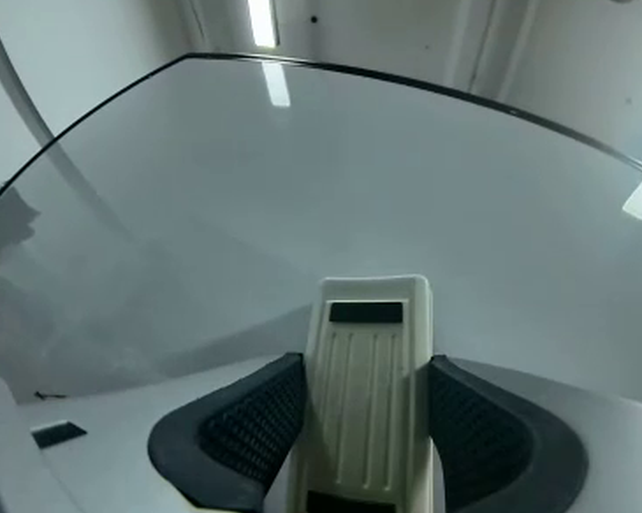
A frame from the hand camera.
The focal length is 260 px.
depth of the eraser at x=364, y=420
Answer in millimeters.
90 mm.

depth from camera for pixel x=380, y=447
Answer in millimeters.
84 mm.

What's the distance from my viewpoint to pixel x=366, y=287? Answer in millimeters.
108 mm.

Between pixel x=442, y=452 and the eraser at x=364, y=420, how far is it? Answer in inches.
1.2 in.

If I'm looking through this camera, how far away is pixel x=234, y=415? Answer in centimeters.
6.8 cm.

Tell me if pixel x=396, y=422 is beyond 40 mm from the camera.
Yes.

